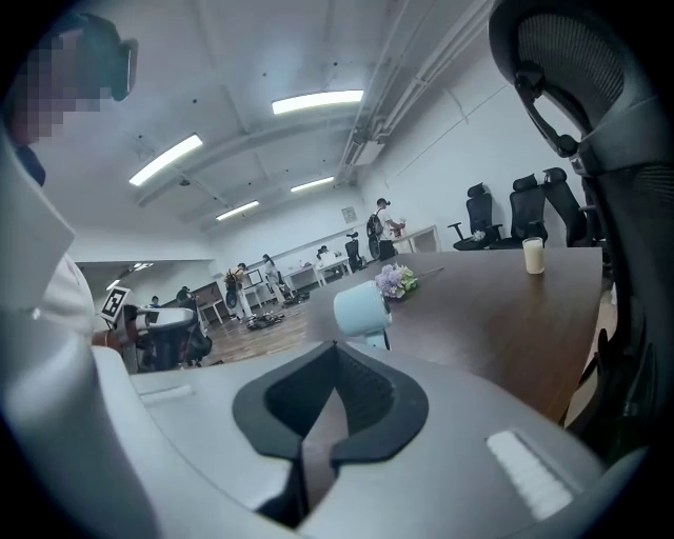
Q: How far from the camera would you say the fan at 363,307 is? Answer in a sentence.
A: Looking through the camera, the fan at 363,307 is about 0.6 ft away.
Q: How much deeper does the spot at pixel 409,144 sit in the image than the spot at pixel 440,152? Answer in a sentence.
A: Subtracting the depth of the spot at pixel 440,152 from that of the spot at pixel 409,144 gives 1.9 ft.
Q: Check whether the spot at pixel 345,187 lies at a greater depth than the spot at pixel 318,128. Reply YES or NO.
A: YES
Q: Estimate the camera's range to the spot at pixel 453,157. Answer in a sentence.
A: Measured from the camera, the spot at pixel 453,157 is 6.4 ft away.
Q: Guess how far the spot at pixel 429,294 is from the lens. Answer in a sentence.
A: Measured from the camera, the spot at pixel 429,294 is 1.5 ft away.
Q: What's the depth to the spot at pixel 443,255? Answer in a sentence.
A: Measured from the camera, the spot at pixel 443,255 is 2.5 ft away.
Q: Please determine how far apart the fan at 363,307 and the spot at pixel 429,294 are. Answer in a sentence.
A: The spot at pixel 429,294 lies at a distance from the fan at 363,307 of about 1.3 ft.
